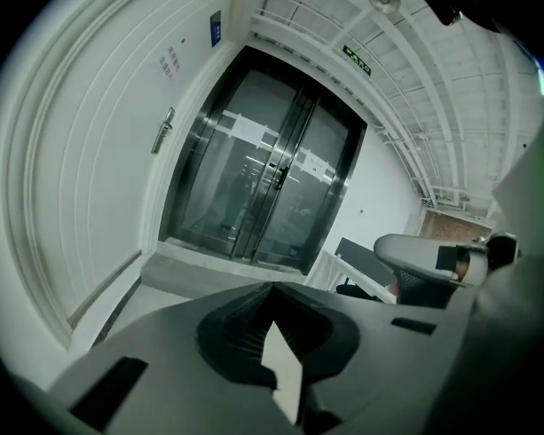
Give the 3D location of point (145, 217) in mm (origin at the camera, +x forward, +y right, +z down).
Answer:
(837, -1019, 4)

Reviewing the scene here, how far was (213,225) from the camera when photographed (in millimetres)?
1402

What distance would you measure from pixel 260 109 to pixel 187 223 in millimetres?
1486

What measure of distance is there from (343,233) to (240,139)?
1781 mm

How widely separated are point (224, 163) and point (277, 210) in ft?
2.55

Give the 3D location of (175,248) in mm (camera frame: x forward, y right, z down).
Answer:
(1236, -1037, 330)

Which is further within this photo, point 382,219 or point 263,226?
point 382,219

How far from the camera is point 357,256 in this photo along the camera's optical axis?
1301mm

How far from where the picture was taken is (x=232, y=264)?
57.42 inches

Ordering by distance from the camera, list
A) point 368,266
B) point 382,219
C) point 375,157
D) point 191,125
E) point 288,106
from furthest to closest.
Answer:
point 382,219
point 375,157
point 288,106
point 368,266
point 191,125

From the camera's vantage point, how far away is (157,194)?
884 mm

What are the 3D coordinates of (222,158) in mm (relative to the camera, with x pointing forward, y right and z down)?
(1264, -509, -608)

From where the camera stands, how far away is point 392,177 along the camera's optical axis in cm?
186.8

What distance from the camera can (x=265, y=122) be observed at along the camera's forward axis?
4.226 feet

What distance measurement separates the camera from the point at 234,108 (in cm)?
116.5

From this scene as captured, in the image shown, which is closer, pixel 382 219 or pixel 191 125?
pixel 191 125

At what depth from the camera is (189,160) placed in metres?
1.17

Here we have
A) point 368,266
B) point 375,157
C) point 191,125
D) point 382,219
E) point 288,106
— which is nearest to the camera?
point 191,125

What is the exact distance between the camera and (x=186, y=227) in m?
1.33

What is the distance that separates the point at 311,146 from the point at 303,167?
29.1cm

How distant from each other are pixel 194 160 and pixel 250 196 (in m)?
0.70

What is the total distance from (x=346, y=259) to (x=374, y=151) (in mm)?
1685

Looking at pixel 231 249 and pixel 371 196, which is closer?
pixel 231 249
